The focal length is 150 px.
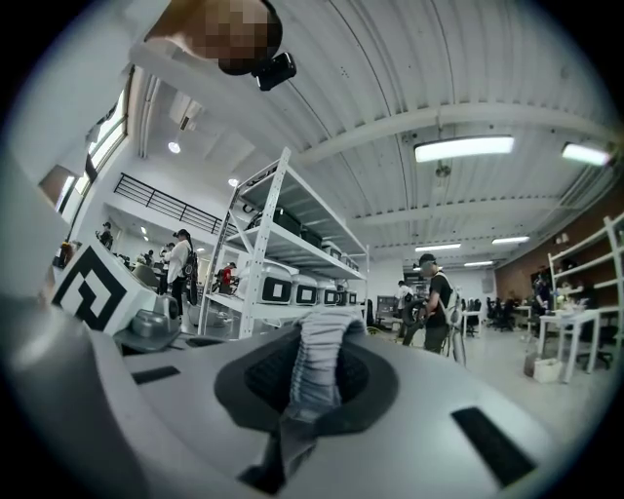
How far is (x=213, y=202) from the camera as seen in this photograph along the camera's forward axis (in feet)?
17.468

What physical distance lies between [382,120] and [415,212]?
78.31 inches

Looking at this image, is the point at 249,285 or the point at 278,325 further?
the point at 278,325

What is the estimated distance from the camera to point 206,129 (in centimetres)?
273.8

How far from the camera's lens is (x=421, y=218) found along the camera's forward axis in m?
2.472

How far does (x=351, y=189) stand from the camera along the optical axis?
2.432m

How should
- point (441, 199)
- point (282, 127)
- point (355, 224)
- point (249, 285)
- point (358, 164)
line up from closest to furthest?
point (249, 285) < point (282, 127) < point (358, 164) < point (441, 199) < point (355, 224)

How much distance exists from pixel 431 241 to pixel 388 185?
9.349 ft

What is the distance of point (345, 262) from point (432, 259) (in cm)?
102.2

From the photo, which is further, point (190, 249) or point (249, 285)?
point (190, 249)

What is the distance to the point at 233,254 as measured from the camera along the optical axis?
6003mm

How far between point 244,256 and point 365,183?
5278 millimetres

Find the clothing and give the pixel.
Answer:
[317,365]

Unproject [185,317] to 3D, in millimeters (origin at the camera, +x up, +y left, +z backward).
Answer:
(-1162, 2217, -1951)

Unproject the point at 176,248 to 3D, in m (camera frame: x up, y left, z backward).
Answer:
(0.039, 2.125, -1.810)

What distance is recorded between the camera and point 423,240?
3723 mm

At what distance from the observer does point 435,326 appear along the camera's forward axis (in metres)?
1.154

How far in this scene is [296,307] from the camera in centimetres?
91.0
